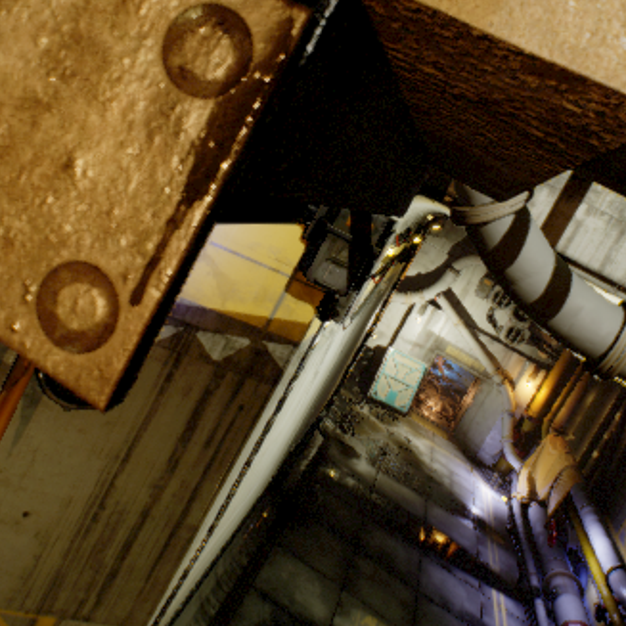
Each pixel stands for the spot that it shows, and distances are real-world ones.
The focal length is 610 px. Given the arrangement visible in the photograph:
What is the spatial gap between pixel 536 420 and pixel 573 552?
4.99 m

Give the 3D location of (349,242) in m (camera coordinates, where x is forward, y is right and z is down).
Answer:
(5.27, 0.31, -0.63)

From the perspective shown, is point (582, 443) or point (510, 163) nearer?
point (510, 163)

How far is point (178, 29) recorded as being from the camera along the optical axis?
21.8 inches

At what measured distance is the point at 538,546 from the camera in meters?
18.2

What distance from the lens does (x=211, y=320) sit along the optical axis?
18.3 feet

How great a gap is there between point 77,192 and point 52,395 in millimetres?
5147

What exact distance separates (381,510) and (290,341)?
451 inches

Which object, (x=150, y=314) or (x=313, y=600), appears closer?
(x=150, y=314)

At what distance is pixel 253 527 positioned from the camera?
41.8ft

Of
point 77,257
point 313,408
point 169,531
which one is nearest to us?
point 77,257

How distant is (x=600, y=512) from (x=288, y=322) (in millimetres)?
14148

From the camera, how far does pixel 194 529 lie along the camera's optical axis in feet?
21.1

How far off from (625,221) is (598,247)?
1.01ft

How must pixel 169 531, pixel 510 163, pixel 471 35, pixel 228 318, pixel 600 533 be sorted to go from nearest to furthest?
pixel 471 35 < pixel 510 163 < pixel 228 318 < pixel 169 531 < pixel 600 533

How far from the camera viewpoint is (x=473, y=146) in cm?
126

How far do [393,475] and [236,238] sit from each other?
1439 cm

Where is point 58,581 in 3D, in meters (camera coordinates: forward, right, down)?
(6.17, -2.35, 2.40)

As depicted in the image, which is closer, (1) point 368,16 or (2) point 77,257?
(2) point 77,257

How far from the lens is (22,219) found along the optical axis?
617 millimetres

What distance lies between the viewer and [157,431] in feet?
19.2

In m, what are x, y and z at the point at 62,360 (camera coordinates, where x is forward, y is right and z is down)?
(0.63, -0.25, 0.04)

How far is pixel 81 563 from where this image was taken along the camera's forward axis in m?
6.18
